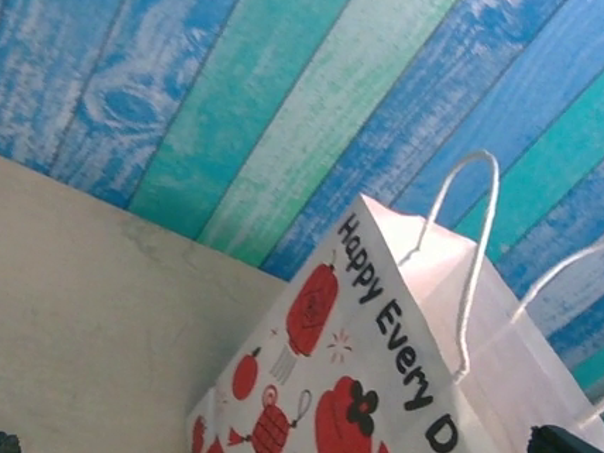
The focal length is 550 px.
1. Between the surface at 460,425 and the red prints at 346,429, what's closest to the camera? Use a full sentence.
Of the red prints at 346,429 and the surface at 460,425, the one nearer the lens is the surface at 460,425.
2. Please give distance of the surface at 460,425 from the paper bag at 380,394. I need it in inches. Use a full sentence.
As the crow flies, the surface at 460,425 to the paper bag at 380,394 is 2.2 in.
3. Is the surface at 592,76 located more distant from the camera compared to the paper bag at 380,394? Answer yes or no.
Yes.
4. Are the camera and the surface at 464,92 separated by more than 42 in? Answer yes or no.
No.
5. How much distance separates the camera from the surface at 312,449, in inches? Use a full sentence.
The distance between the lens and the surface at 312,449 is 12.2 in.
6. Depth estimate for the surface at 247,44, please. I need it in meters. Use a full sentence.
The z-distance from the camera to the surface at 247,44 is 0.580 m.
